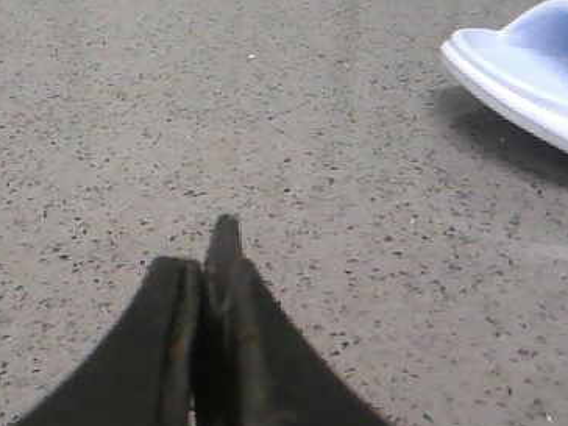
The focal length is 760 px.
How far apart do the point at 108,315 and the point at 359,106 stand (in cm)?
15.4

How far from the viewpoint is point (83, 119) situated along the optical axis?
303mm

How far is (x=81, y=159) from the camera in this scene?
0.909 feet

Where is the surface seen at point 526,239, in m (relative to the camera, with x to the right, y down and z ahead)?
(0.075, 0.008, 0.249)

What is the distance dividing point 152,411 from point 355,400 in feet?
0.07

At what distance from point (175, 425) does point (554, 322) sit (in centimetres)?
16.1

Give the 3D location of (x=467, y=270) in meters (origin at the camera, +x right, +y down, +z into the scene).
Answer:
(0.053, 0.016, 0.234)

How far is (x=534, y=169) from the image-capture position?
284 mm

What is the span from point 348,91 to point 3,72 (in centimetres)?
15.8

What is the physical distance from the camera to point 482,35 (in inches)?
12.43

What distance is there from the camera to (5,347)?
199 millimetres

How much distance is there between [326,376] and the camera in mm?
88

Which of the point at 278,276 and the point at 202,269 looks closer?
the point at 202,269

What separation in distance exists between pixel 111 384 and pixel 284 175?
19.7cm

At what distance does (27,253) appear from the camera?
0.23 m

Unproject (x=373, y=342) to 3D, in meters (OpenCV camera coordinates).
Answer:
(0.023, 0.033, 0.208)

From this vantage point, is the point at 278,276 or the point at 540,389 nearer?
the point at 540,389

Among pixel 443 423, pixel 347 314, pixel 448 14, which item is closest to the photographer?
pixel 443 423

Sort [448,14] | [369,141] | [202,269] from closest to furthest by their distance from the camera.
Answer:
1. [202,269]
2. [369,141]
3. [448,14]

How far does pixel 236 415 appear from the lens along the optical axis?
8.5 cm

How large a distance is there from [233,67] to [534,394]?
0.673 feet

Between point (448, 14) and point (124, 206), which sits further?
point (448, 14)

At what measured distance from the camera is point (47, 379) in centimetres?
19.1
